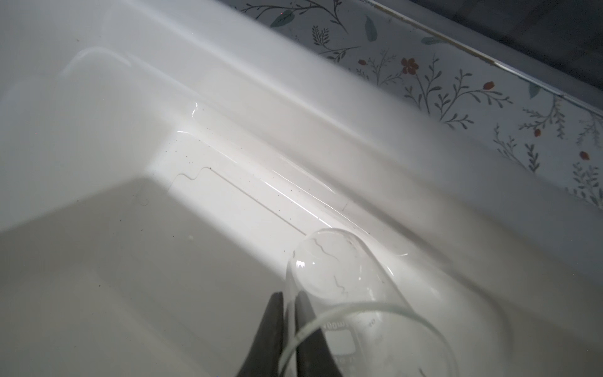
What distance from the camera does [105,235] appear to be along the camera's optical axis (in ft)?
0.731

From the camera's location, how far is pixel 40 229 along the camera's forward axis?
0.169 metres

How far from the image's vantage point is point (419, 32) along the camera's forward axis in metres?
0.229

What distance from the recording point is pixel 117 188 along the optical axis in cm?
21.2

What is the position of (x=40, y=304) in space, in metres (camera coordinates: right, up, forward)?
(-0.275, -0.125, 0.231)

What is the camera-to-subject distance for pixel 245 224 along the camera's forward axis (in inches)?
8.54

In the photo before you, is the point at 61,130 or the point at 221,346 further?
the point at 221,346

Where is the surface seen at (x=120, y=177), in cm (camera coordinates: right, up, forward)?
(-16.9, 0.6, 21.0)

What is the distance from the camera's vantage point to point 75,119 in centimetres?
15.6

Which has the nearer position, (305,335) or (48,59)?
(305,335)

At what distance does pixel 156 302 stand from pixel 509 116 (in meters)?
0.397

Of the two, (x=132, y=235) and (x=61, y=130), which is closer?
(x=61, y=130)

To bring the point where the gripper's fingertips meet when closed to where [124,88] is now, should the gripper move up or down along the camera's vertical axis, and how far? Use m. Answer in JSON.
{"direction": "up", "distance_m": 0.121}

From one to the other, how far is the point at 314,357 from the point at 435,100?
249mm

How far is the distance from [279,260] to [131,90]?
18.8 cm

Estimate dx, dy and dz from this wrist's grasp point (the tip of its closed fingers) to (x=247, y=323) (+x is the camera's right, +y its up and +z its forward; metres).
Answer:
(-0.041, -0.077, 0.112)

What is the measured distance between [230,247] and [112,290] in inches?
5.31

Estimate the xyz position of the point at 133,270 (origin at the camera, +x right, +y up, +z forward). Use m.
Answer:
(-0.166, -0.086, 0.223)

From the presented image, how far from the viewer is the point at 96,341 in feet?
0.724

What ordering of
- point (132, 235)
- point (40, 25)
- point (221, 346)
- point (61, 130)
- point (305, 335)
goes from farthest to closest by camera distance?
1. point (132, 235)
2. point (221, 346)
3. point (61, 130)
4. point (40, 25)
5. point (305, 335)

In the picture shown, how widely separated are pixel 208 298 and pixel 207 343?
0.039 meters

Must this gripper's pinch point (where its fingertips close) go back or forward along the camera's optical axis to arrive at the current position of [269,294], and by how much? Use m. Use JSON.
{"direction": "forward", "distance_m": 0.113}

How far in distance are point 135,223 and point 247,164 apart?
0.446ft

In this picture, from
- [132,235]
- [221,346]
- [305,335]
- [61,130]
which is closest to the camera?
[305,335]

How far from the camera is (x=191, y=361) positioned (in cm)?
20.8

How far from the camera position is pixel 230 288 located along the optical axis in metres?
0.211

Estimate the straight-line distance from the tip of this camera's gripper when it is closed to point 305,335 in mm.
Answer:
27
